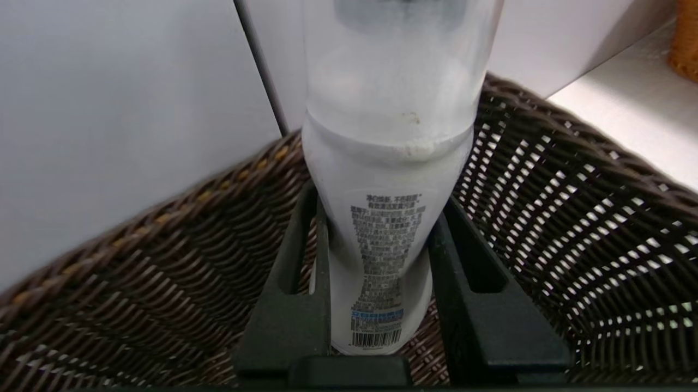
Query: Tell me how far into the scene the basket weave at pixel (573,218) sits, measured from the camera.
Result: 7.0 inches
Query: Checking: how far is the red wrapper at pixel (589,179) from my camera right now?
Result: can't see any red wrapper
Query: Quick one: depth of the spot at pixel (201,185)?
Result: 6.4 inches
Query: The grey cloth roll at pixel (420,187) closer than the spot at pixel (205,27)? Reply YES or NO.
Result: not in view
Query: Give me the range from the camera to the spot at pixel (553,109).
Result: 6.7 inches
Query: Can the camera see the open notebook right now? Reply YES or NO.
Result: NO
